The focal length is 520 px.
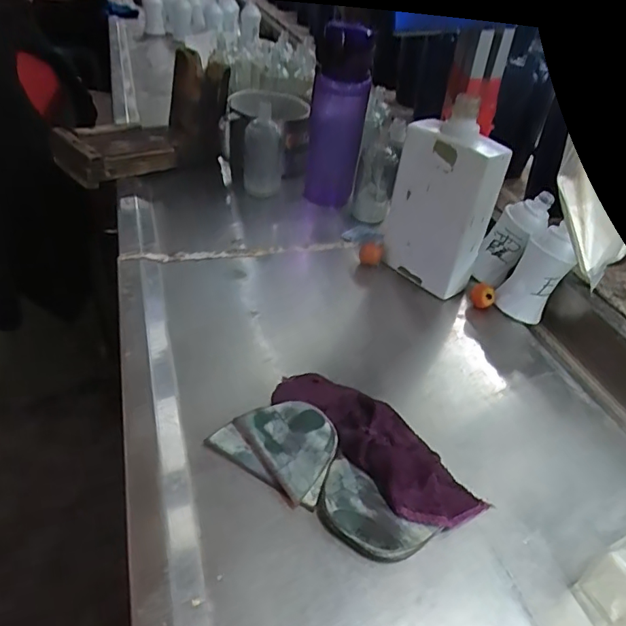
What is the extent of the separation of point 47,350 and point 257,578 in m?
1.146

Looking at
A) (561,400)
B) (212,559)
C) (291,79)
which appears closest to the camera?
(212,559)

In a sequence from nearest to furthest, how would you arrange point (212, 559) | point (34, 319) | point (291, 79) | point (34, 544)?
point (212, 559) → point (34, 544) → point (291, 79) → point (34, 319)

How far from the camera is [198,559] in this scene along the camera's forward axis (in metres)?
0.330

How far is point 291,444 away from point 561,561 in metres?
0.208

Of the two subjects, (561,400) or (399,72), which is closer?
(561,400)

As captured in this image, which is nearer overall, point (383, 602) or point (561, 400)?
point (383, 602)

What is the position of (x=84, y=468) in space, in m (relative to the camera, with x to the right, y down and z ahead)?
(-0.459, 0.313, 1.047)

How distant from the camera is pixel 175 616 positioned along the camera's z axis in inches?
11.90

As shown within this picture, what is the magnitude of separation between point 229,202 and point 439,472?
0.504 metres

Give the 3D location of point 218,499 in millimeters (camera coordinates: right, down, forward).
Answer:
(-67, 132, 366)

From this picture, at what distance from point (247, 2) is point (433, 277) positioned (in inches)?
54.66

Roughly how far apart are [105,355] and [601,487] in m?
1.142

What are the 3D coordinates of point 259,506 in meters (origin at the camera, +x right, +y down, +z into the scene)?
(-0.038, 0.137, 0.367)

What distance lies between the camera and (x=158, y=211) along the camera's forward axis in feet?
2.341

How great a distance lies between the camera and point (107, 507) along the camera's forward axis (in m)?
0.976

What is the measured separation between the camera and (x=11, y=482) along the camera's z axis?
102.8cm

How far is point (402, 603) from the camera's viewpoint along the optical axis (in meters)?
0.326

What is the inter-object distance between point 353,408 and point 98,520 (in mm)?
747

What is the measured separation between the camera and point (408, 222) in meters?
0.593

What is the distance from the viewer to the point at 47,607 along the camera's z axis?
2.752ft

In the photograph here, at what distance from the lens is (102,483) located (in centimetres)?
101.6

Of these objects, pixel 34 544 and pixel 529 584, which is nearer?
pixel 529 584
